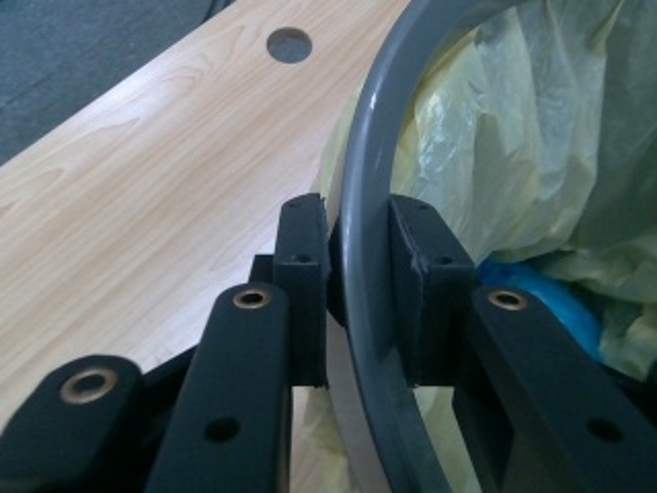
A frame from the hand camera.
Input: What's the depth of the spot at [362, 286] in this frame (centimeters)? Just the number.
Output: 9.6
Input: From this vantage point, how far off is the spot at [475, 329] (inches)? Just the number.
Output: 2.9
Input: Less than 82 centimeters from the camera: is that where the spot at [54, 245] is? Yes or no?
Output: yes
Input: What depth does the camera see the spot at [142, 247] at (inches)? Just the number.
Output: 15.3
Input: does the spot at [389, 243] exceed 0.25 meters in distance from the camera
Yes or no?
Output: no
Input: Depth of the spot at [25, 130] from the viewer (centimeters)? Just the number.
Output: 109.9
